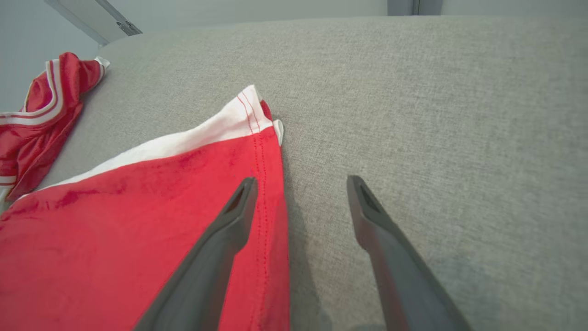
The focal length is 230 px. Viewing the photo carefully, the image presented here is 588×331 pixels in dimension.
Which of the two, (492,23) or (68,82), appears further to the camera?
(68,82)

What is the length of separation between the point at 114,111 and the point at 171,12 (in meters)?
0.607

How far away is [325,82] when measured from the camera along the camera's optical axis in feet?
0.541

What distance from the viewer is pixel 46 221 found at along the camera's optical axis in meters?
0.203

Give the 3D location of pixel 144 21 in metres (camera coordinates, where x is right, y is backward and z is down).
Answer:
(-0.521, -0.771, -0.503)

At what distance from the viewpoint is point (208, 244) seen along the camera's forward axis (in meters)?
0.069

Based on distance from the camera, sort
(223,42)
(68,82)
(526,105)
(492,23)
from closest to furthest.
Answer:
(526,105) → (492,23) → (223,42) → (68,82)

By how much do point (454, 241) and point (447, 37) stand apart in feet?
0.440

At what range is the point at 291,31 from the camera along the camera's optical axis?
0.680ft

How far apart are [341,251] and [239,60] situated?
189 mm

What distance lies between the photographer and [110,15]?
77.0cm

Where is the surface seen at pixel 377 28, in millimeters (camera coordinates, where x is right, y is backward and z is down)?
(66, -173, -106)

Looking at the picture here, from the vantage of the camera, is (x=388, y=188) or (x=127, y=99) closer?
(x=388, y=188)

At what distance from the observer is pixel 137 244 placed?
0.156m

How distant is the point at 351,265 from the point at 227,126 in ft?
0.371

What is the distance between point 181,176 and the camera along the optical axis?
162mm

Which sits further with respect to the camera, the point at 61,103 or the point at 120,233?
the point at 61,103

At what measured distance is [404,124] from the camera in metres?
0.131

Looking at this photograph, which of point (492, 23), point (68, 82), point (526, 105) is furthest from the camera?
point (68, 82)

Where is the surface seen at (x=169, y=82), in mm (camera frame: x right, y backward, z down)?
(-132, -239, -88)

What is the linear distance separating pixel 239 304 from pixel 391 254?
0.278 ft

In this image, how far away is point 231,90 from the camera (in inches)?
7.73

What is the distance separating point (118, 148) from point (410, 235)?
26.6 cm
